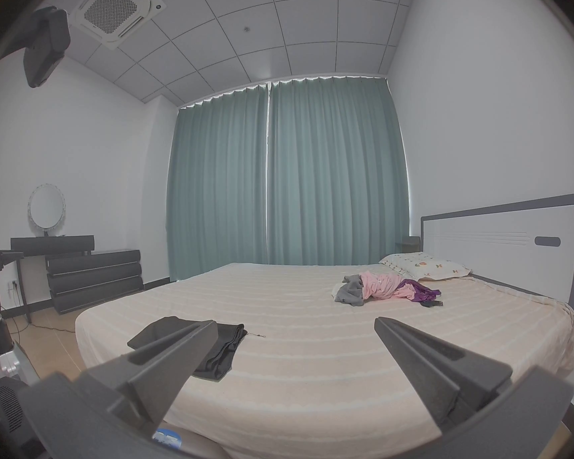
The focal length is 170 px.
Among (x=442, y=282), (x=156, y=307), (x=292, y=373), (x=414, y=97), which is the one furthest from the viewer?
(x=414, y=97)

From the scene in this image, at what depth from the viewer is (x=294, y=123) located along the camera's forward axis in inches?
78.60

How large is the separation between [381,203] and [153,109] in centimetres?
347.7

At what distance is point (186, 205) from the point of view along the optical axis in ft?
7.607

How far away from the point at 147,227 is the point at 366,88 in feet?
11.631

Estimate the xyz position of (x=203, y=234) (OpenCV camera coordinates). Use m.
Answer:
(-1.152, 0.060, 2.264)

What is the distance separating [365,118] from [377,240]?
4.986 ft

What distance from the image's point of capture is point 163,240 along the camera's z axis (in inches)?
90.72

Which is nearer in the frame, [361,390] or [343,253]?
[361,390]

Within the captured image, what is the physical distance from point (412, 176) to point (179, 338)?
221.8cm

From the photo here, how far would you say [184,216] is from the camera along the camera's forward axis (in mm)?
2325

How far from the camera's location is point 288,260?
1999mm

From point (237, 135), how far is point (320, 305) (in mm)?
2319

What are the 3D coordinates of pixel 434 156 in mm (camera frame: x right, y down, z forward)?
(1307, -668, 1180)

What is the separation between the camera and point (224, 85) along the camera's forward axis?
81.56 inches

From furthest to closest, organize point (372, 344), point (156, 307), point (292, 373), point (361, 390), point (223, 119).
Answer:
point (223, 119) > point (156, 307) > point (372, 344) > point (292, 373) > point (361, 390)

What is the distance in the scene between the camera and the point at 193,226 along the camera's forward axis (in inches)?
90.49

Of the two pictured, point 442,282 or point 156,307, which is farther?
point 442,282

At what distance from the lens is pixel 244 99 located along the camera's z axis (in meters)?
2.150

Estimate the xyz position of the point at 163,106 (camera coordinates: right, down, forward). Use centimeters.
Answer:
(-197.6, -197.3, 204.9)

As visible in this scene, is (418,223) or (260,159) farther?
(260,159)

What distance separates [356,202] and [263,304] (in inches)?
62.23

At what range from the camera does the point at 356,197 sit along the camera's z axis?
1.863 meters
